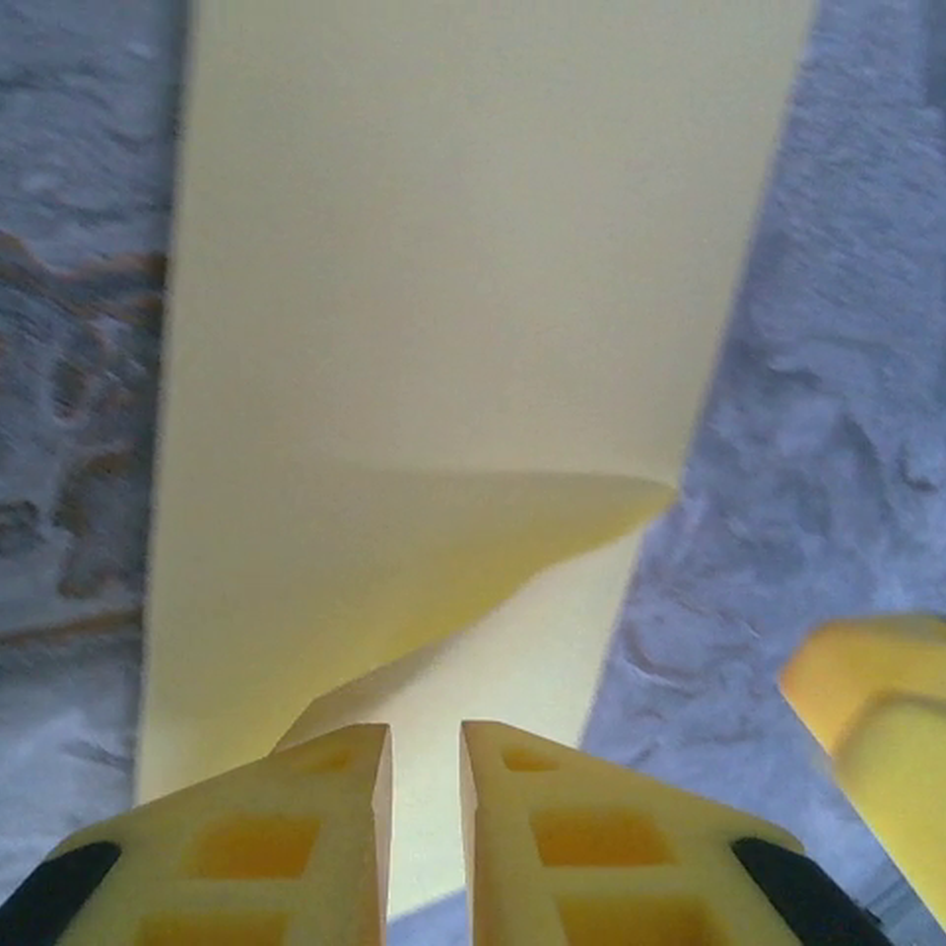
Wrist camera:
Is the arm lined up on the paper at (x=466, y=217), give or take 1.3 inches?
A. No
B. Yes
A
Suppose you drive the end effector forward by 0.8 inches. Would you still come up short of the paper at (x=466, y=217)?
A. No
B. Yes
B
